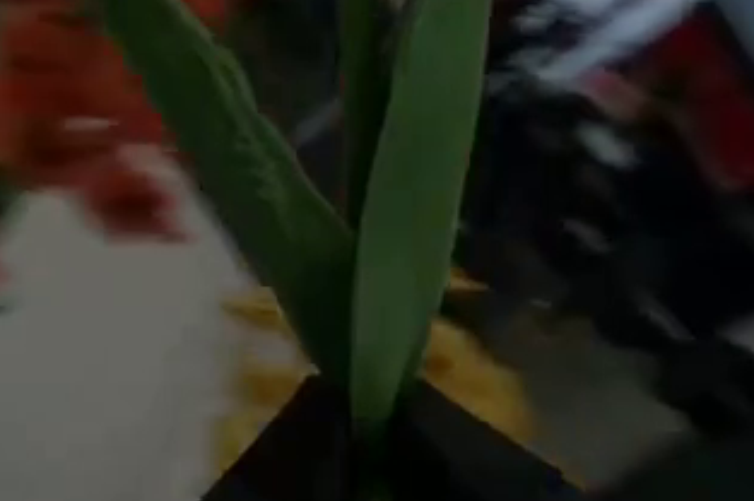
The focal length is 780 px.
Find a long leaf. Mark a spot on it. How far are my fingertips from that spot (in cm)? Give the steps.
Where the fingertips would meet: pixel (374, 419), depth: about 11.0 cm
Long leaf: pixel (437, 68), depth: about 9.8 cm
Forward = object depth - fingertip depth = 9.8 - 11.0 = -1.2 cm
Right of the fingertips: about 0.7 cm
Down from the fingertips: about -4.6 cm
Total distance = sqrt(forward^2 + right^2 + down^2) = sqrt((-1.2)^2 + 0.7^2 + (-4.6)^2) = 4.8 cm
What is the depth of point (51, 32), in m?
0.228
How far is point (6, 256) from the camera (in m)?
0.552
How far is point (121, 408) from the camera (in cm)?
56.1
